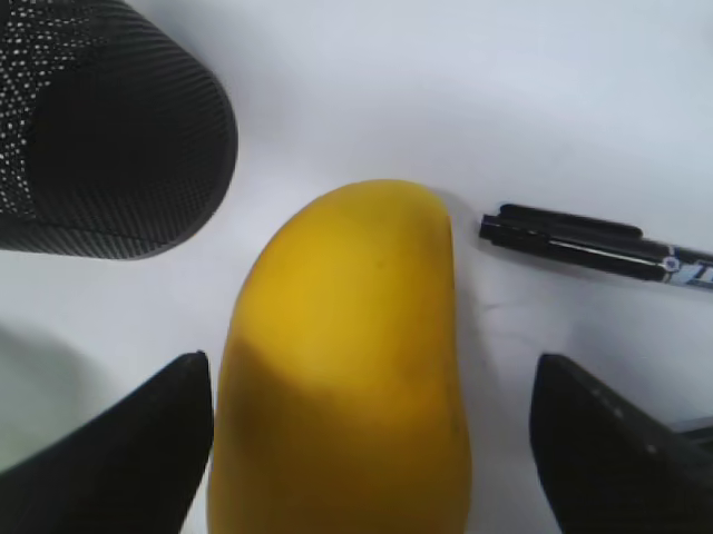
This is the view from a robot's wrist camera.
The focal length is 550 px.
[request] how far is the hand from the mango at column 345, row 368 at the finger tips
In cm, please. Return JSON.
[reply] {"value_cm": 2.4}
